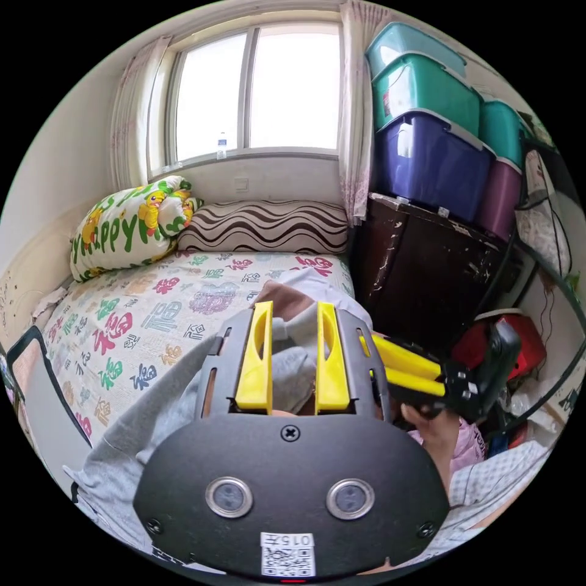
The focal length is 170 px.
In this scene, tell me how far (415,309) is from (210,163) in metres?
1.522

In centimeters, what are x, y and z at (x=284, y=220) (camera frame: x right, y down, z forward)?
(-5.6, -41.1, 84.3)

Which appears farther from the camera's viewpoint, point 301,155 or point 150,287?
point 301,155

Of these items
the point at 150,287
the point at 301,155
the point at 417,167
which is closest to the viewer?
the point at 417,167

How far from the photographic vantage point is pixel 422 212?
412 millimetres

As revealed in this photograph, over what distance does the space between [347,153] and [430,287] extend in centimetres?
78.2

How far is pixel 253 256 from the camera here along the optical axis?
85.8 centimetres

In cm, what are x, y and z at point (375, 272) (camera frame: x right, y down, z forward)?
(32.6, -10.5, 64.2)

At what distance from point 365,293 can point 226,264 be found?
673 mm

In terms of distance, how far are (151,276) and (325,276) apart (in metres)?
0.880

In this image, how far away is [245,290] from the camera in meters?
0.630

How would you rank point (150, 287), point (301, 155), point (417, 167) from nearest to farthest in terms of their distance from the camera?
point (417, 167)
point (150, 287)
point (301, 155)

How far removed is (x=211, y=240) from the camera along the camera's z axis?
86.9 cm

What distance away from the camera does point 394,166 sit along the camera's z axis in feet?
1.690

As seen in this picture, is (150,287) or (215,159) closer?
(150,287)

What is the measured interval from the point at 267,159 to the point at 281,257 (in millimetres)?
690

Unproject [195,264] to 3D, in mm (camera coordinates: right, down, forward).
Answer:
(-511, -175, 782)

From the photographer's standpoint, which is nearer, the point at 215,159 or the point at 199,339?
the point at 199,339

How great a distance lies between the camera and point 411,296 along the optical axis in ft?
2.106

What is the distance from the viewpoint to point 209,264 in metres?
0.785

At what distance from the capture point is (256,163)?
2.932ft

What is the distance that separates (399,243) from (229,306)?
0.624 m

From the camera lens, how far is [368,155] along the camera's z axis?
1.969ft
